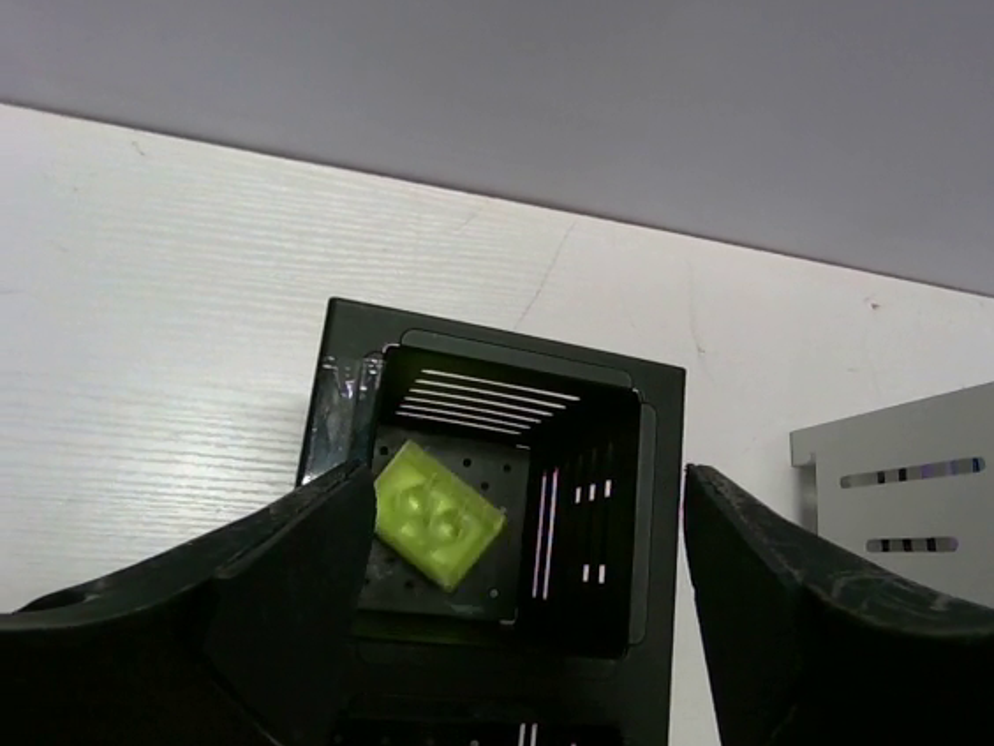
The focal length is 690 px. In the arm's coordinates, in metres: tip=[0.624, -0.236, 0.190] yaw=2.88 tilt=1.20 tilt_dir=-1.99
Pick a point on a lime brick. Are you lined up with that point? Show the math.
Lime brick: pixel (437, 515)
Where the gripper would land, going straight down: (415, 533)
Gap right in the image ≈ 0.007 m
Gap up in the image ≈ 0.007 m
Image right, in the arm's axes = (cos(yaw), sin(yaw)) = (cos(2.88), sin(2.88)) = (-0.966, 0.259)
Image up, in the arm's axes = (-sin(yaw), cos(yaw)) = (-0.259, -0.966)
Move = gap right · image right + gap up · image up = 0.007 · (-0.966, 0.259) + 0.007 · (-0.259, -0.966) = (-0.009, -0.005) m
Target = tip + move = (0.624, -0.236) + (-0.009, -0.005) = (0.615, -0.241) m
Length of the move = √((-0.009)² + (-0.005)²) = 0.010 m
Lined up (within 0.02 m)? 0.010 < 0.02, so yes
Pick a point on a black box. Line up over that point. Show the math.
Black box: pixel (511, 346)
Where the gripper would land, going straight down: (415, 533)
Gap right in the image ≈ 0.007 m
Gap up in the image ≈ 0.044 m
Image right, in the arm's axes = (cos(yaw), sin(yaw)) = (cos(2.88), sin(2.88)) = (-0.966, 0.259)
Image up, in the arm's axes = (-sin(yaw), cos(yaw)) = (-0.259, -0.966)
Move = gap right · image right + gap up · image up = 0.007 · (-0.966, 0.259) + 0.044 · (-0.259, -0.966) = (-0.018, -0.041) m
Target = tip + move = (0.624, -0.236) + (-0.018, -0.041) = (0.606, -0.277) m
Length of the move = √((-0.018)² + (-0.041)²) = 0.045 m
Lined up already (within 0.02 m)? 0.045 ≥ 0.02, so no
